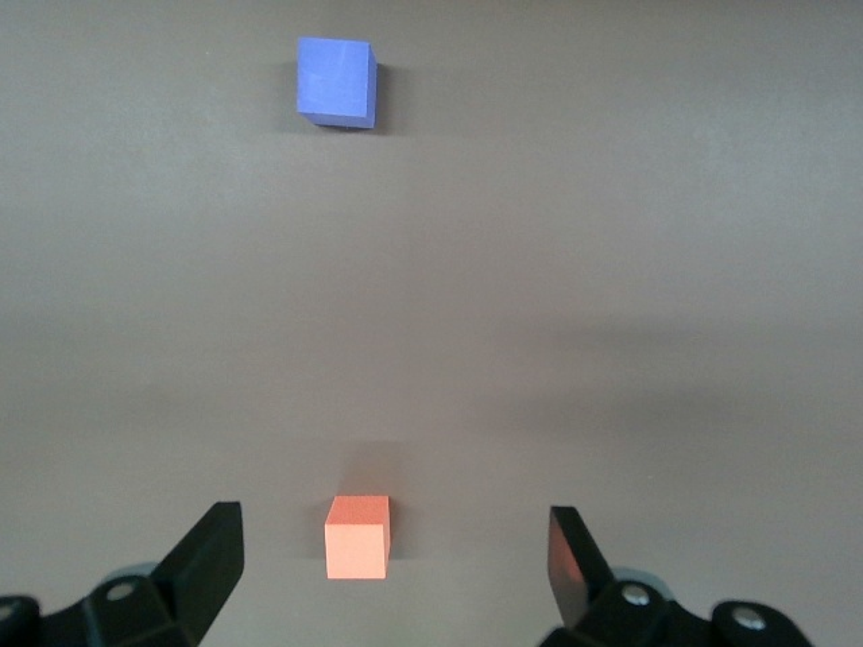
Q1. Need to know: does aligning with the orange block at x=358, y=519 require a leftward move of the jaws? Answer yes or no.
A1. Yes.

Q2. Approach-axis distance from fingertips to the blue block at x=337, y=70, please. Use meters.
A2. 0.305 m.

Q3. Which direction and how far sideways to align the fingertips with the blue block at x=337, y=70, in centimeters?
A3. 6.8 cm to the left.

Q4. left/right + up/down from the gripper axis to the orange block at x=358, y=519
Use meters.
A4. 0.066 m to the left / 0.185 m down.

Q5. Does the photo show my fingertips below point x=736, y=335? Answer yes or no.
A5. Yes.

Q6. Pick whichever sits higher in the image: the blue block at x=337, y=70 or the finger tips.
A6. The blue block at x=337, y=70.

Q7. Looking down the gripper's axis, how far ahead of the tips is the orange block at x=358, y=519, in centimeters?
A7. 35.9 cm.

